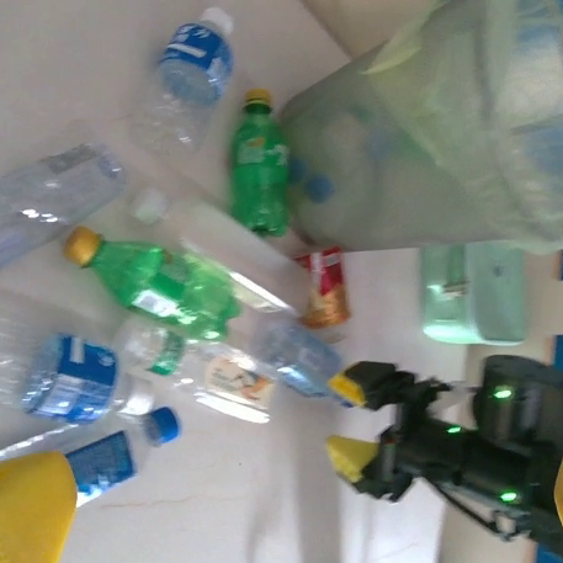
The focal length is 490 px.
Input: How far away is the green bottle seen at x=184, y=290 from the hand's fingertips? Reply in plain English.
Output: The gap is 34.4 cm.
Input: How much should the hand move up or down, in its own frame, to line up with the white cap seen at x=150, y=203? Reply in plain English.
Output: Move the gripper 3.9 cm down.
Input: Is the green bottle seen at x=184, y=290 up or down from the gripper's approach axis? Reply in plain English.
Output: It's down.
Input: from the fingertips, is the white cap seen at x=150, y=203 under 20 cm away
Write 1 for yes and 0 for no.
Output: 0
